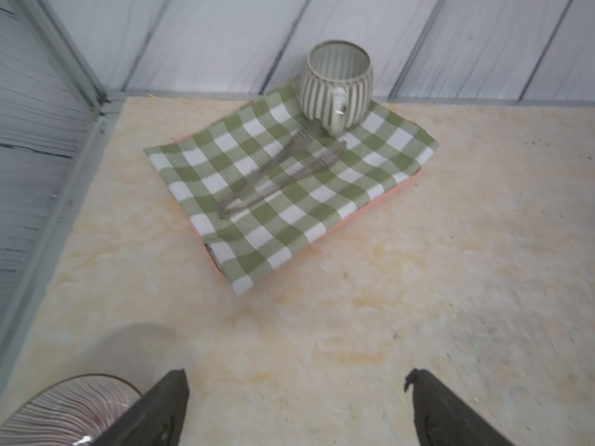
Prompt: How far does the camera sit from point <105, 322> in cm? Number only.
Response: 23.8

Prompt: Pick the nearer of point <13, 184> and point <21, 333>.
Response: point <21, 333>

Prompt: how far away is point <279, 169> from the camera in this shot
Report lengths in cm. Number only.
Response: 32.6

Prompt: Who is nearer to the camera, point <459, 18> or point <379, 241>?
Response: point <379, 241>

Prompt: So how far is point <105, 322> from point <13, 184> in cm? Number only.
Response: 23.8

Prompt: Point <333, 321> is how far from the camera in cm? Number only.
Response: 25.1

